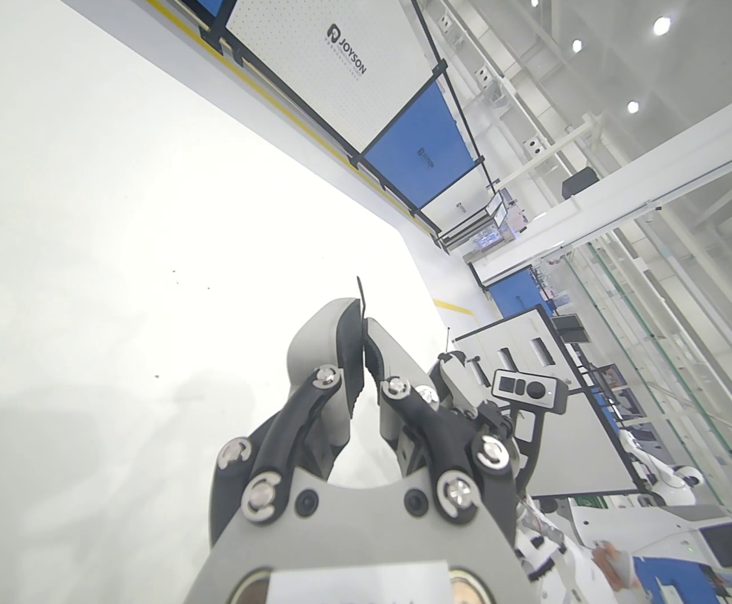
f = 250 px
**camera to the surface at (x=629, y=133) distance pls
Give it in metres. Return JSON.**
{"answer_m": 3.229}

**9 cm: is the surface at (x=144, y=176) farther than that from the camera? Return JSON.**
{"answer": true}

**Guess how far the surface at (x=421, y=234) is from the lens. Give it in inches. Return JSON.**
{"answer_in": 120.6}

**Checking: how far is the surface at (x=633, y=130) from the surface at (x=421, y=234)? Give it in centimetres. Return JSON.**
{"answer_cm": 280.5}

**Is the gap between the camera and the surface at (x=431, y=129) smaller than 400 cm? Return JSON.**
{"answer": true}

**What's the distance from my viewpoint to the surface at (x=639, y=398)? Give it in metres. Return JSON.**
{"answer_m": 3.502}

